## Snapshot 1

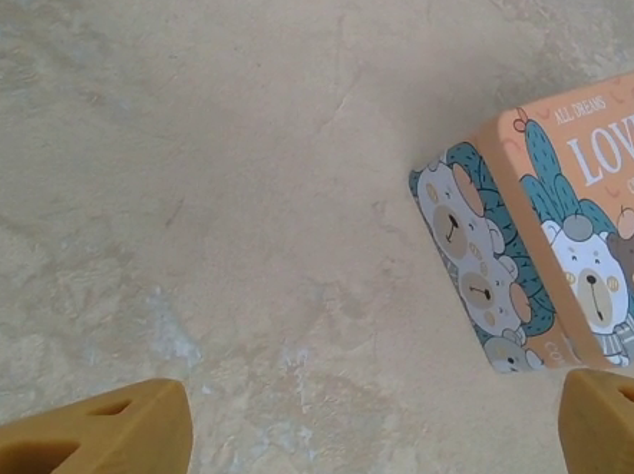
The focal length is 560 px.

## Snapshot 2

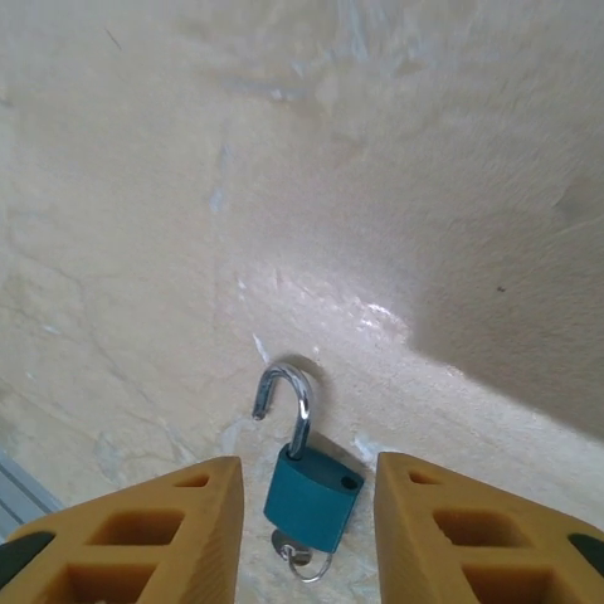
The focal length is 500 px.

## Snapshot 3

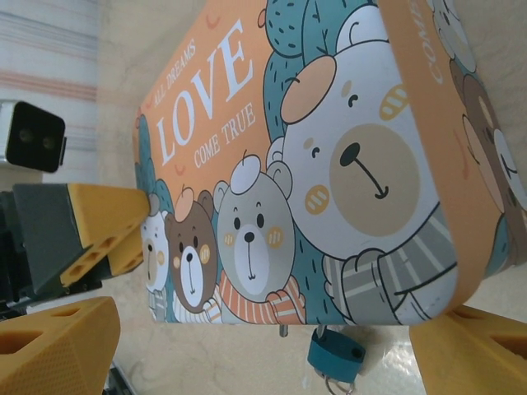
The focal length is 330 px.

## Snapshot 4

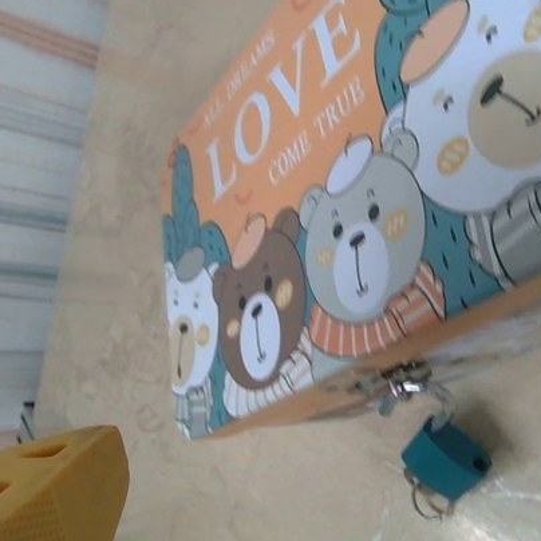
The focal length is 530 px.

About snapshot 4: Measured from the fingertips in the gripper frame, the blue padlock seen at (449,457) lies 3 centimetres to the right, 6 centimetres down and 5 centimetres forward.
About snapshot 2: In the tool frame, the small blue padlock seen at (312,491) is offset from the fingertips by 0 centimetres to the right, 3 centimetres down and 3 centimetres forward.
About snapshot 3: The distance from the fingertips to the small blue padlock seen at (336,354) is 7 centimetres.
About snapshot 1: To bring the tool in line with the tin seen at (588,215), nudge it right.
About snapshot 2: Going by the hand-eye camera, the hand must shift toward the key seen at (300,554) down.
